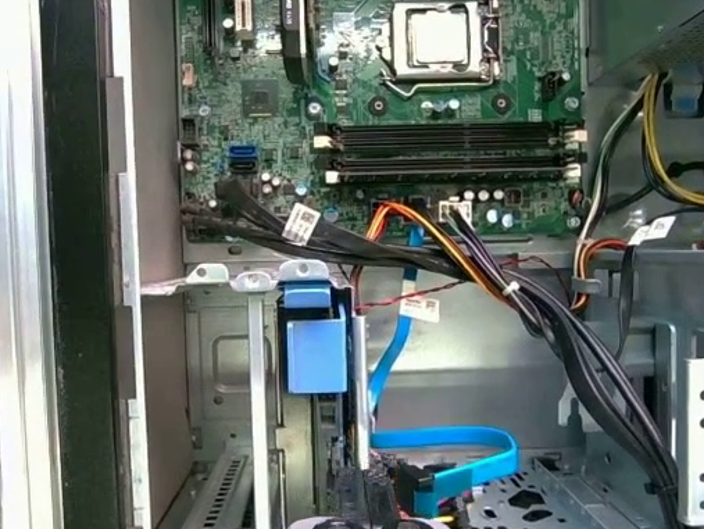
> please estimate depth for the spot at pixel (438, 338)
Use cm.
The spot at pixel (438, 338) sits about 35.8 cm away.
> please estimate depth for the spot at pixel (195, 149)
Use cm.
32.6 cm from the camera.
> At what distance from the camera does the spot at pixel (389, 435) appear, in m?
0.250 m or so.
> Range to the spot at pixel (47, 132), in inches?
The spot at pixel (47, 132) sits about 6.8 in away.
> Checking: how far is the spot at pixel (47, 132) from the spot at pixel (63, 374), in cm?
Roughly 7.8 cm.
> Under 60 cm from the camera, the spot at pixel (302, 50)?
Yep
